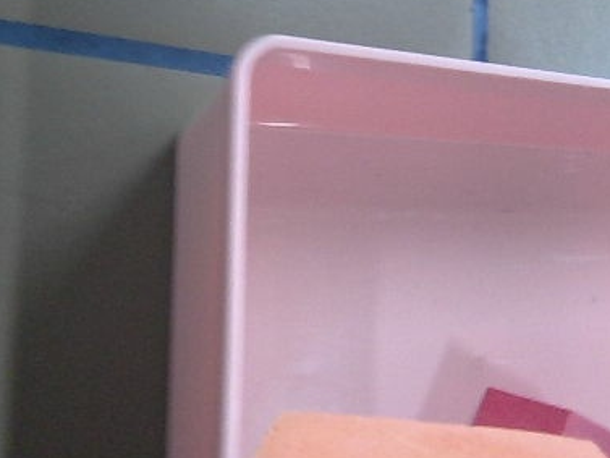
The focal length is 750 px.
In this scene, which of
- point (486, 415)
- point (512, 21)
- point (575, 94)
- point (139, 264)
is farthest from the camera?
point (512, 21)

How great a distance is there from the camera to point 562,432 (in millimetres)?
358

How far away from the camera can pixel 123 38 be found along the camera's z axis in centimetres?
31.8

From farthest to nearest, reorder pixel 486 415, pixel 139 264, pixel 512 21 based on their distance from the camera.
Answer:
pixel 512 21 > pixel 486 415 > pixel 139 264

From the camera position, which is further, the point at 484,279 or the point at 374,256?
the point at 484,279

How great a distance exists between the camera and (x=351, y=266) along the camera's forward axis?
351mm

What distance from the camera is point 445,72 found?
25.4 cm

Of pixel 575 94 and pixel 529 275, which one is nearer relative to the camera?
pixel 575 94

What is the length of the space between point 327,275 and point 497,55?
6.04 inches

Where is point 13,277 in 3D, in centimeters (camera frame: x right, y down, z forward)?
(-11.1, 1.8, 29.7)

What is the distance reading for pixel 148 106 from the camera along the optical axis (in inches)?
12.57

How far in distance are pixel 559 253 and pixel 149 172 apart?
22.0 centimetres

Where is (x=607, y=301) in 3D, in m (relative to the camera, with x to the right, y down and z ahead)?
(0.169, 0.041, 0.409)

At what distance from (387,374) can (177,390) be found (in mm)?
105

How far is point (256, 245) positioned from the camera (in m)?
0.334

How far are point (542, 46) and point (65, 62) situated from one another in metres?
0.249

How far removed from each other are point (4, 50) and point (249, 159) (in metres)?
0.106

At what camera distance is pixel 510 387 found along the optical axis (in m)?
0.382

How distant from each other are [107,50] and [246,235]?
96 millimetres

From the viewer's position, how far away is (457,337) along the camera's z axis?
1.217ft

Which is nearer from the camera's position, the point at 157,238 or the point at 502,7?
the point at 157,238

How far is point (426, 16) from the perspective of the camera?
377 mm

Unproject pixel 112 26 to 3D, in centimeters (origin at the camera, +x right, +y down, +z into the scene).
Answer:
(-8.0, -8.4, 31.6)
